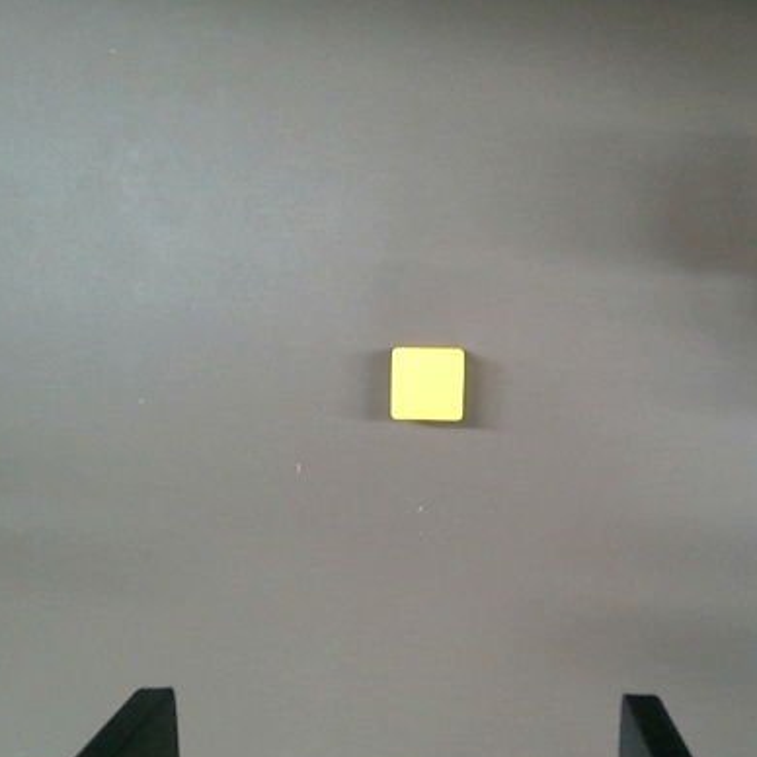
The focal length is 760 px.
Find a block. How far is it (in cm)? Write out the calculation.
Position in the image: (428, 385)
Edge pixels: (389, 385), (467, 385)
Span in the image = 467 - 389 = 78 px
Physical span ≈ 5.4 cm
Distance from the camera = focal length * physical span / span in the image = 760 * 5.4 / 78 = 52.6 cm
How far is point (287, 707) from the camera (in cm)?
60.3
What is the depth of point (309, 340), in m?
0.570
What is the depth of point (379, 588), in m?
0.591
